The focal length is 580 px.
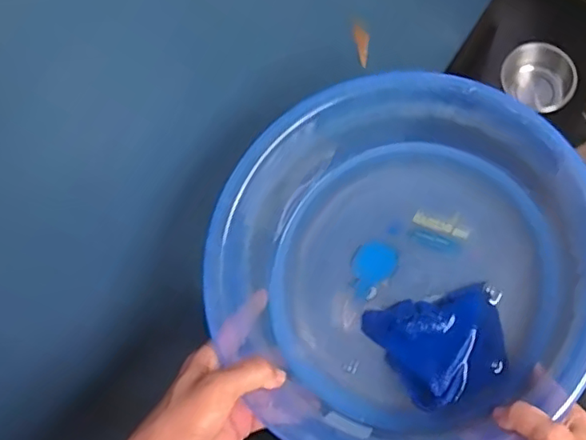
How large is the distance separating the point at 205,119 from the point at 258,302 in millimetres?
301

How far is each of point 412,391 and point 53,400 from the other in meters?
0.428

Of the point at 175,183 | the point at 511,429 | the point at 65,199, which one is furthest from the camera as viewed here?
the point at 175,183

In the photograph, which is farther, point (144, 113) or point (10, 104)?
point (144, 113)

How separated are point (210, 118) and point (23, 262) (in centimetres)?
24.7

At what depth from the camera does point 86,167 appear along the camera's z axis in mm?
676

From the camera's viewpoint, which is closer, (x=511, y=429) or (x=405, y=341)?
(x=511, y=429)

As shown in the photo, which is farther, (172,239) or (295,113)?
(172,239)

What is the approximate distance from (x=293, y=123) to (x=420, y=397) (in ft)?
0.841

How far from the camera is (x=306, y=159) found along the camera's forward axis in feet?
1.723

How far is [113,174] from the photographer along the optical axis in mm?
703

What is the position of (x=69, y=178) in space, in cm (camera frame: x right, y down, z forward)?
(-21.3, -4.2, 66.9)

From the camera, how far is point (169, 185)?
75.5 centimetres

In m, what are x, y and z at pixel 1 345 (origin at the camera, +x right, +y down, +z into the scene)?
(-0.277, 0.126, 0.682)

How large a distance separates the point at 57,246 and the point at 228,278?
0.267m

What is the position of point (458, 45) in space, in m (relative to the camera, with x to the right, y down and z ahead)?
(0.265, -0.280, 0.891)

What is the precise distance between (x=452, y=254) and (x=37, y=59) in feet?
1.339

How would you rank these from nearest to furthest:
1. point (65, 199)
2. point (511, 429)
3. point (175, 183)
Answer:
point (511, 429), point (65, 199), point (175, 183)

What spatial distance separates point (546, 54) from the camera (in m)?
0.919

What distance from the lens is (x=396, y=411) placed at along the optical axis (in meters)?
0.485

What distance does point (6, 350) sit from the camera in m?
0.688

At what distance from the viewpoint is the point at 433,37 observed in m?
0.833

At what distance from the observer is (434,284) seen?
1.808 ft
